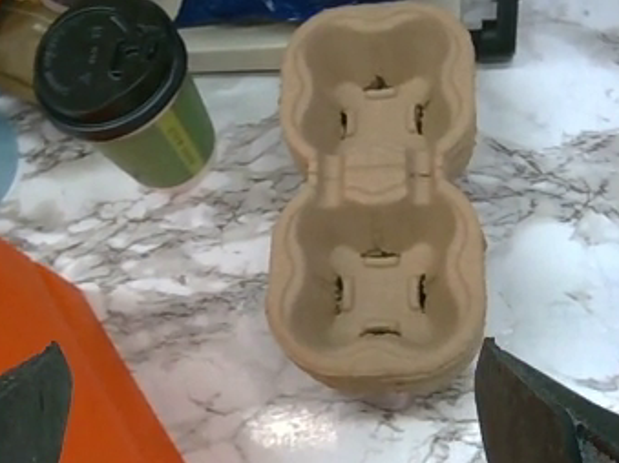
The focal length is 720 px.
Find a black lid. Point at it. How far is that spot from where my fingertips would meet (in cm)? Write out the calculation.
Where the fingertips would meet: pixel (269, 372), depth ≈ 14.9 cm
Black lid: pixel (108, 59), depth ≈ 39.1 cm
Ahead = object depth - fingertip depth = 39.1 - 14.9 = 24.2 cm
Right of the fingertips ≈ -9.8 cm
Down from the fingertips ≈ -13.9 cm
Distance = √(ahead² + right² + down²) = √(24.2² + (-9.8)² + (-13.9)²) = 29.6 cm
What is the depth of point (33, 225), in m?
0.507
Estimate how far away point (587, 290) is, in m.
0.412
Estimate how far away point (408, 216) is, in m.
0.377
